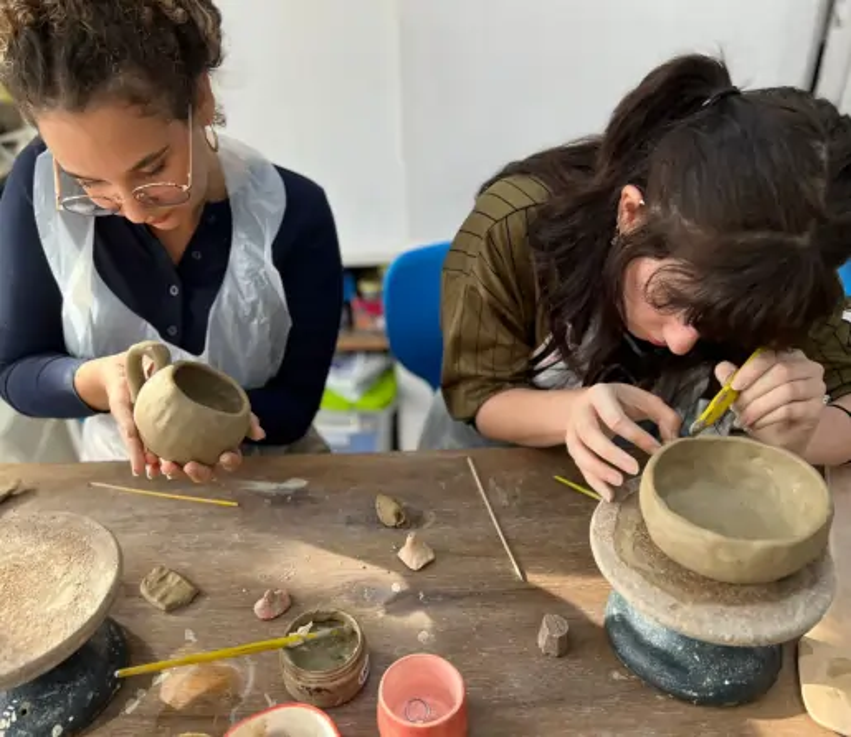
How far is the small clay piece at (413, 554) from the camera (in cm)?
113.4
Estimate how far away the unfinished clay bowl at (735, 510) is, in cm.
93.4
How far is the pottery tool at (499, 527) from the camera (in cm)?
119.0
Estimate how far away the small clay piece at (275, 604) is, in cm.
106.2
